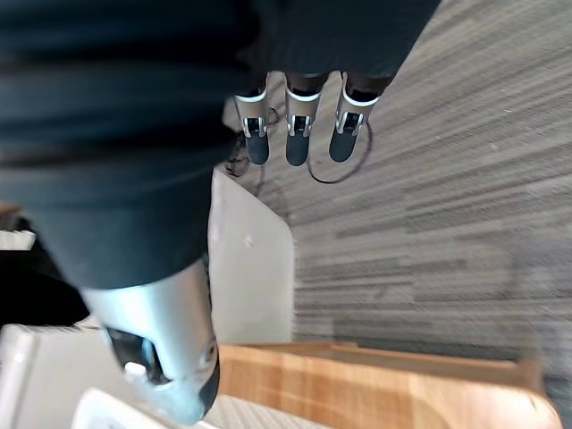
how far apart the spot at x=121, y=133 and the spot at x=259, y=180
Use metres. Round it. Roughly 1.18 m
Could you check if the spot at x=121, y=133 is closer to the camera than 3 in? Yes
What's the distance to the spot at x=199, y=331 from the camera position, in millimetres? Roughly 85 mm
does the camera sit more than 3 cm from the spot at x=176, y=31 Yes
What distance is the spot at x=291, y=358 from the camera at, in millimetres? Roughly 285 mm
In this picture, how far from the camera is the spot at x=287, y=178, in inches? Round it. Roughly 43 in
